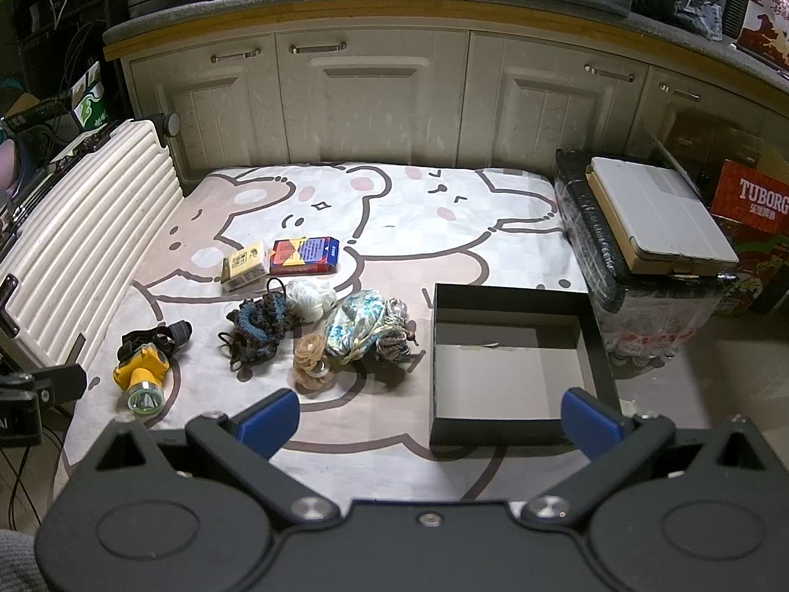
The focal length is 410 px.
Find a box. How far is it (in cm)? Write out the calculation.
Position in the image: (511, 350)
Endpoints: (433, 364), (610, 369)
Size in the image = sqrt((610 - 433)**2 + (369 - 364)**2) = 177 px
Physical size ~ 20.7 cm
Depth = focal length * physical size / size in the image = 410 * 20.7 / 177 = 47.9 cm
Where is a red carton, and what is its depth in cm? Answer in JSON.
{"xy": [756, 209], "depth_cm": 57.6}
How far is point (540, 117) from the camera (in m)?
0.705
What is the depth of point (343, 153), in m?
0.769
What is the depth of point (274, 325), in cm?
45.6
